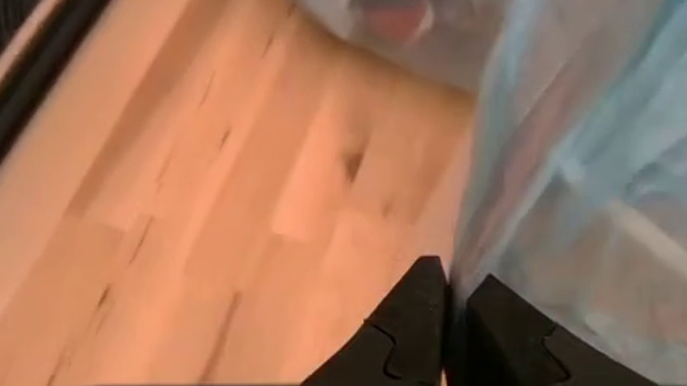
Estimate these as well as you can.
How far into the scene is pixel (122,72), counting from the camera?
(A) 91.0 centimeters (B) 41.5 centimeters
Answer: (B)
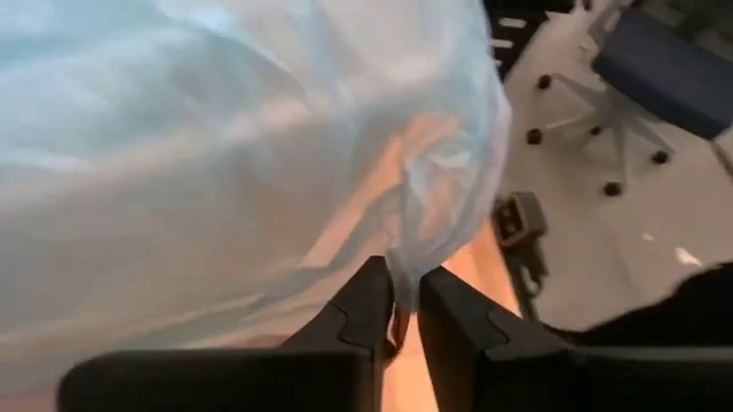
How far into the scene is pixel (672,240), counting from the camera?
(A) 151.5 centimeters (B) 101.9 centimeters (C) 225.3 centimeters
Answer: (A)
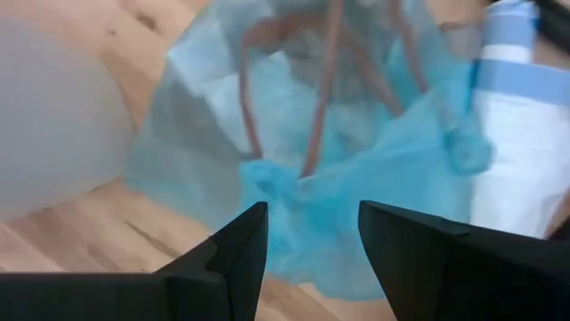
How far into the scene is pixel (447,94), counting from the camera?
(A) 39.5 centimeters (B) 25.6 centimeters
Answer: (B)
